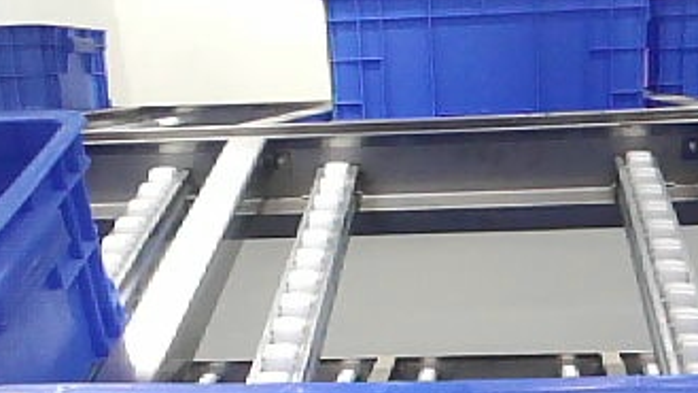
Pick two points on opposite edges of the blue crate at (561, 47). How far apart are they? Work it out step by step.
Physical span ~ 41.6 cm
Opposite edges: (332, 60), (644, 44)
Span in pixels = sqrt((644 - 332)**2 + (60 - 44)**2) = 312 px
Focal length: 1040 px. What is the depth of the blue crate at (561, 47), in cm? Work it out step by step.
Depth = focal length * physical span / span in pixels = 1040 * 41.6 / 312 = 138.7 cm
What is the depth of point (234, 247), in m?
0.920
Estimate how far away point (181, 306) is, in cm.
77.4
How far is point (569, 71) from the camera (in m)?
1.406
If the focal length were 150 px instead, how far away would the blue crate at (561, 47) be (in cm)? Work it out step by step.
Depth = focal length * physical span / span in pixels = 150 * 41.6 / 312 = 20.0 cm
